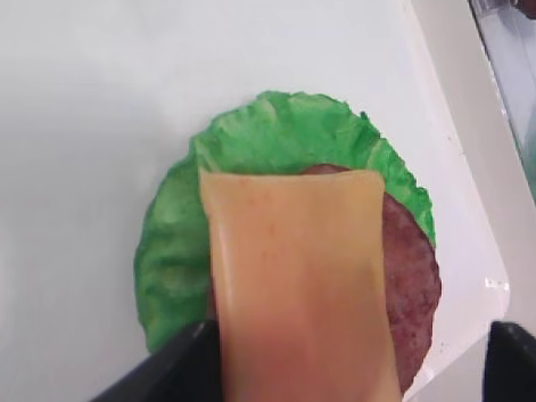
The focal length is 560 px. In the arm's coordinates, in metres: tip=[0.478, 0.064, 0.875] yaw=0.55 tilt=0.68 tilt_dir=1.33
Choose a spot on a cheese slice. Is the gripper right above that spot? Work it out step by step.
Cheese slice: at (312, 390)
Spot straight below the gripper: (313, 333)
Gap right in the picture: about -0.001 m
Gap up in the picture: about -0.013 m
Picture right, in the arm's axes = (cos(yaw), sin(yaw)) = (cos(0.55), sin(0.55)) = (0.853, 0.523)
Picture up, in the arm's axes = (-sin(yaw), cos(yaw)) = (-0.523, 0.853)
Move = gap right * picture right + gap up * picture up = -0.001 * (0.853, 0.523) + (-0.013) * (-0.523, 0.853) = (0.006, -0.012) m
New position = tip + move = (0.478, 0.064) + (0.006, -0.012) = (0.484, 0.052) m
Distance to move = sqrt(0.006^2 + (-0.012)^2) = 0.013 m
Lined up (within 0.02 m)? 0.013 < 0.02, so yes
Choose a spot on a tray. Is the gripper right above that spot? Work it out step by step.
Tray: at (113, 63)
Spot straight below the gripper: (313, 333)
Gap right in the picture: about -0.039 m
Gap up in the picture: about 0.084 m
Picture right, in the arm's axes = (cos(yaw), sin(yaw)) = (cos(0.55), sin(0.55)) = (0.853, 0.523)
Picture up, in the arm's axes = (-sin(yaw), cos(yaw)) = (-0.523, 0.853)
Move = gap right * picture right + gap up * picture up = -0.039 * (0.853, 0.523) + 0.084 * (-0.523, 0.853) = (-0.077, 0.051) m
New position = tip + move = (0.478, 0.064) + (-0.077, 0.051) = (0.401, 0.115) m
Distance to move = sqrt((-0.077)^2 + 0.051^2) = 0.092 m
Lined up (within 0.02 m)? 0.092 >= 0.02, so no
